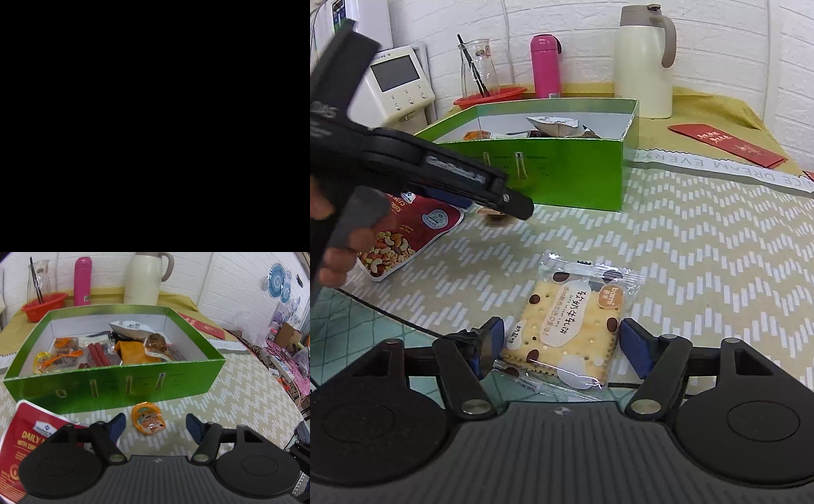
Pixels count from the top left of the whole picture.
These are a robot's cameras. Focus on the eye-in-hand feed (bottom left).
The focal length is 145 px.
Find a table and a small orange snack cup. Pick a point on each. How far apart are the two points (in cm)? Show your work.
Table: pixel (242, 391), depth ≈ 25.0 cm
Small orange snack cup: pixel (148, 420), depth ≈ 15.8 cm
Gap in the image plane ≈ 17.6 cm
Depth gap = 25.0 - 15.8 = 9.2 cm
Straight-line distance = √(gap in the image plane² + depth gap²) = √(17.6² + 9.2²) = 19.9 cm
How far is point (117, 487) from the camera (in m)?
0.039
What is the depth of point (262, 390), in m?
0.270
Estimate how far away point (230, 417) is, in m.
0.199
